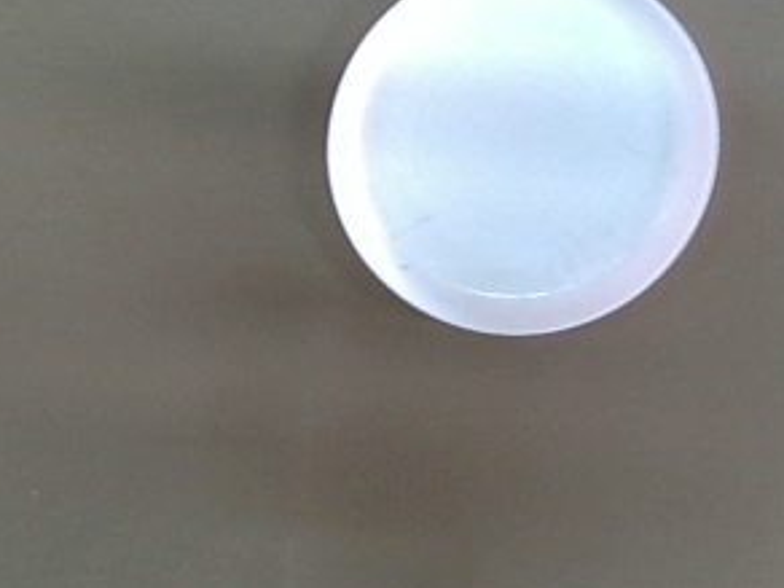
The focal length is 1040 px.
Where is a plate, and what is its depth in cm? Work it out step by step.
Pixel: (527, 119)
Edge pixels: (328, 144), (718, 144)
Size in pixels = 718 − 328 = 390 px
True size ≈ 18.4 cm
Depth = focal length × true size ÷ size in pixels = 1040 × 18.4 ÷ 390 = 49.1 cm
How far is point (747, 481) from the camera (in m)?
0.566
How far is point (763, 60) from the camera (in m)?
0.490
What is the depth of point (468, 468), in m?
0.568
